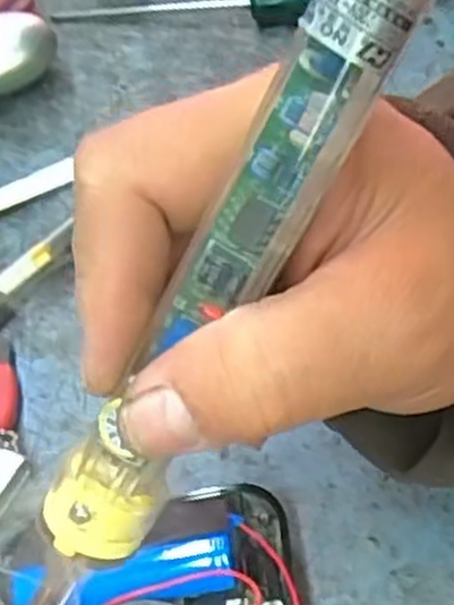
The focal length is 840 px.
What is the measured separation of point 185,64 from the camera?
412 mm

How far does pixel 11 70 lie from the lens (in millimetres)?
408

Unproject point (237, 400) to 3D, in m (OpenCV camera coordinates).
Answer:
(0.002, 0.019, 0.164)

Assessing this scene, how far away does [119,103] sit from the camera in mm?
403

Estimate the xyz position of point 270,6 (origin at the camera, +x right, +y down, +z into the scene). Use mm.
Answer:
(22, -132, 407)

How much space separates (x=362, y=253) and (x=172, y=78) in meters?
0.252

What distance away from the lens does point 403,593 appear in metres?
0.269

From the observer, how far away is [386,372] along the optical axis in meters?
0.172

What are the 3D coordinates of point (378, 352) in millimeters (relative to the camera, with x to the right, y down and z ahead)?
(31, 10, 170)

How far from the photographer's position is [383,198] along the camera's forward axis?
0.595 feet

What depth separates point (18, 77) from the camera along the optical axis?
1.342 ft

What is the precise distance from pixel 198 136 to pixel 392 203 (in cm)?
4.2

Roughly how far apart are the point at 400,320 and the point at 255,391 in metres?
0.034

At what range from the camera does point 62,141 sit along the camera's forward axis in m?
0.400

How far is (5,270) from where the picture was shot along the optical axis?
0.361 meters
